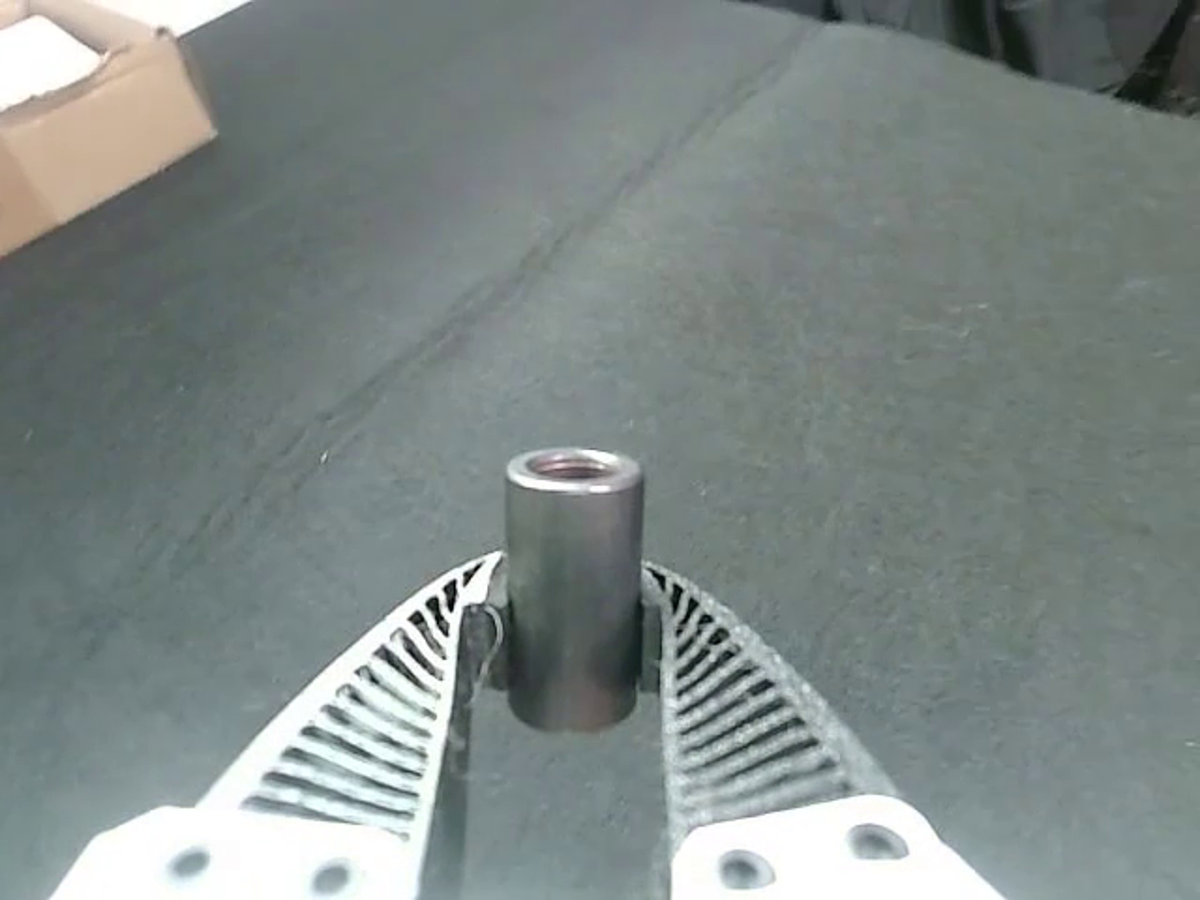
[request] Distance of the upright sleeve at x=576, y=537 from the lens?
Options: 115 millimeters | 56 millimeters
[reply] 115 millimeters
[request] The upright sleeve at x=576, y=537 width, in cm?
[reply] 1.9 centimeters
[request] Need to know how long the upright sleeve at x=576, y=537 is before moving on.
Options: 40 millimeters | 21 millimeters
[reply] 40 millimeters
